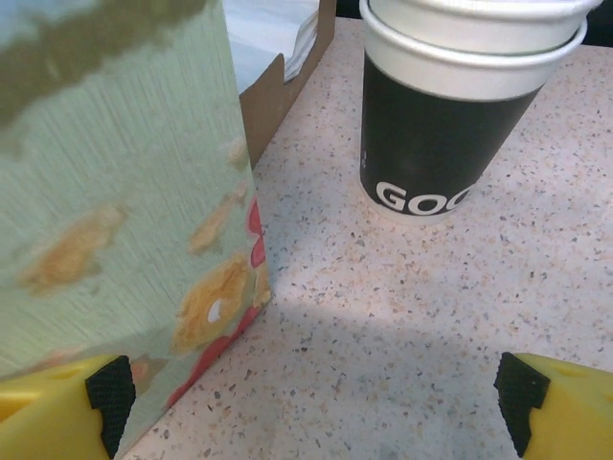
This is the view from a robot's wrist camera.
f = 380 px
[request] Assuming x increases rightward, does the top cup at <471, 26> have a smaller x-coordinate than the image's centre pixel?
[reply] no
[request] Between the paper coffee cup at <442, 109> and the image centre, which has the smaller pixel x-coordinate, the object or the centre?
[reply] the centre
